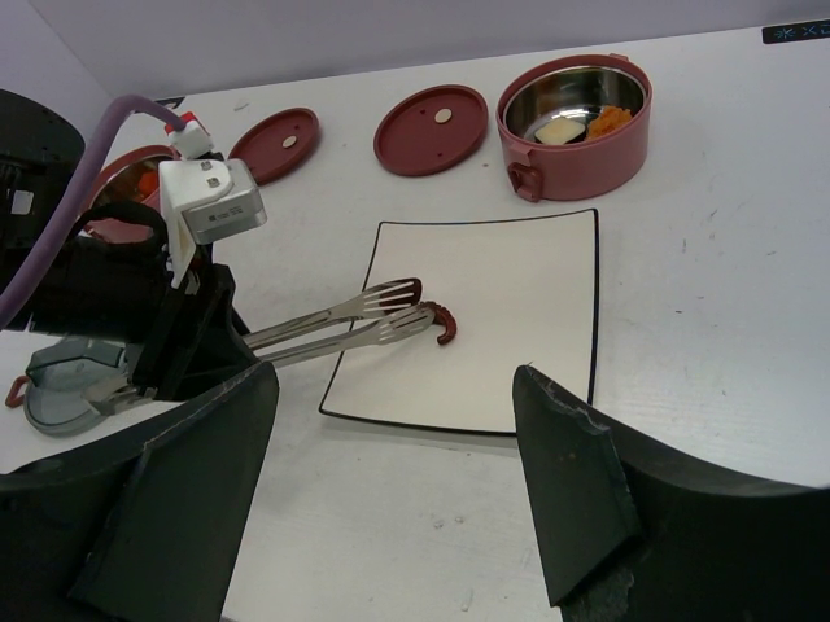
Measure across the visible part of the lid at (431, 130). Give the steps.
True size ≈ 14.3 cm
Edge pixels: (377, 158), (485, 104)
Size in the image = √((485 - 377)² + (158 - 104)²) = 121 px
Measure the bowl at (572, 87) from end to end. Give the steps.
True size ≈ 13.4 cm
Edge pixels: (498, 129), (647, 125)
Size in the image = √((647 - 498)² + (129 - 125)²) = 149 px
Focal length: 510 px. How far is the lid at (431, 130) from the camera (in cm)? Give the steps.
Distance from the camera = focal length · true size / size in the image = 510 · 14.3 / 121 = 60.3 cm
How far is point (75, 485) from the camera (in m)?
0.062
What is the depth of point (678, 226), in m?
0.449
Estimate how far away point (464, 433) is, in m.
0.391
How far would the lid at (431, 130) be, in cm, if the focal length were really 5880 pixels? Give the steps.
Distance from the camera = focal length · true size / size in the image = 5880 · 14.3 / 121 = 694.9 cm
